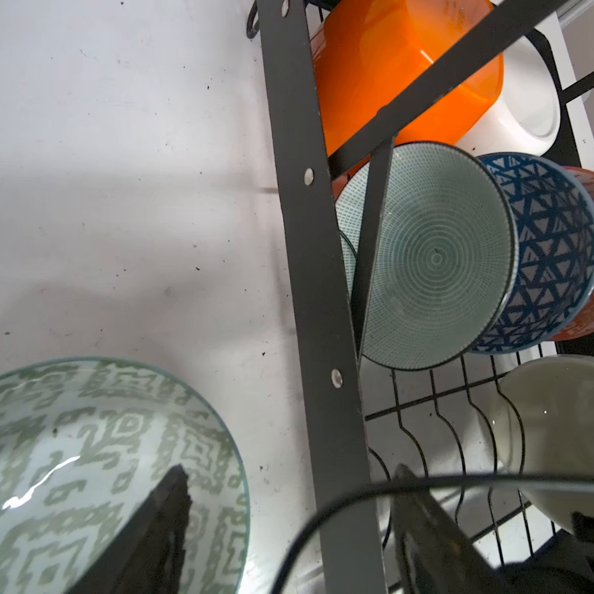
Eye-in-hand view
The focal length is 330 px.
In image terms, is the green-patterned bowl at pixel (x=20, y=463) left of the end effector? (yes/no) yes
Tell me whether the jaws would still fall short of the green-patterned bowl at pixel (x=20, y=463) once pushed 2 cm along their axis. (yes/no) yes
